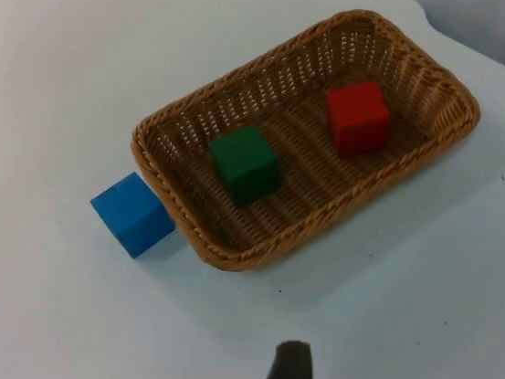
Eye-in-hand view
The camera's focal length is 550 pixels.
(1) Drawing a vertical line through the red cube at (359, 115), how many of the green cube at (246, 161) and the red cube at (359, 115) lie strictly to its right in the picture: none or one?
Solution: none
(2) Asked to hand over the left-hand one of the two as seen in the picture, which would you give, the green cube at (246, 161) or the red cube at (359, 115)?
Solution: the green cube
(3) Is the arm less likely to bump nearby things while moving the blue cube at (133, 214) than while moving the basket at (276, 94)?
Solution: yes
(4) If each had a box made to fit it snugly and you swapped their boxes, which would rattle around loosely, the blue cube at (133, 214) or the basket at (276, 94)?
Solution: the blue cube
(5) After turning the picture upside down, would the red cube at (359, 115) end up nearer the top edge than the blue cube at (133, 214)?
Solution: no
